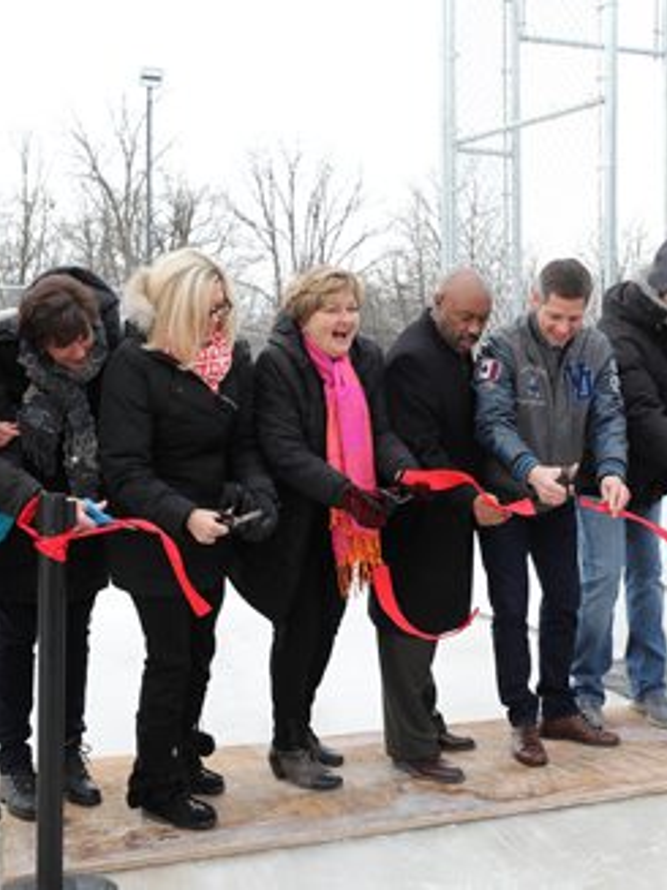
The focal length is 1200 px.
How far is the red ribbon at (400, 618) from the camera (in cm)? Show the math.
Endpoints: (370, 574), (472, 624)
Real span ≈ 37.1 cm
Span in pixels = √((472 − 370)² + (624 − 574)²) = 114 px
Depth = focal length × real span / span in pixels = 1200 × 37.1 / 114 = 390.5 cm
